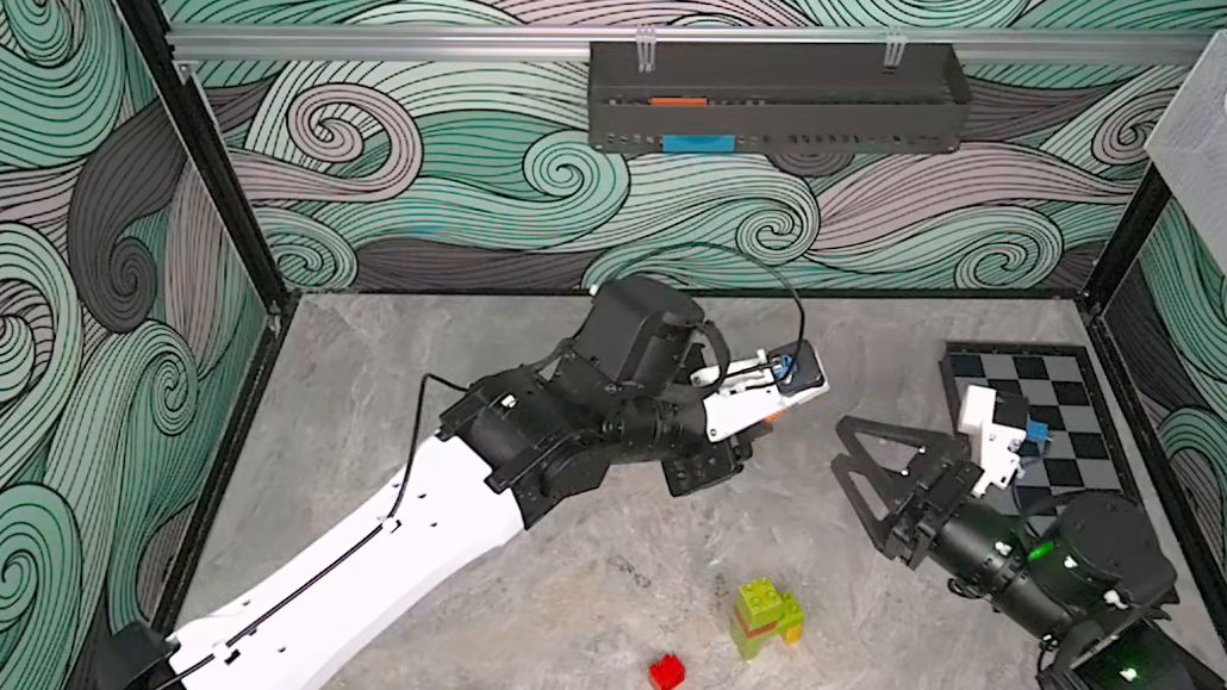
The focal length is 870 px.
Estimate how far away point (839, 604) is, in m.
0.936
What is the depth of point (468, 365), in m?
1.164
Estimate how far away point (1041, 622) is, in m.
0.583
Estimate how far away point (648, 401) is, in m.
0.578
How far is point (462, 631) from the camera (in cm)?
91.7
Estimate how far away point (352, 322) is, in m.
1.206
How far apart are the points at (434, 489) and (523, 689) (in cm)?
48.2
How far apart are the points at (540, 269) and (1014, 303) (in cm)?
67.9
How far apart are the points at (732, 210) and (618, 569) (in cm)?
50.8
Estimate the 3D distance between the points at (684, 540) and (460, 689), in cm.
28.6
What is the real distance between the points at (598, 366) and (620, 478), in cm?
53.6
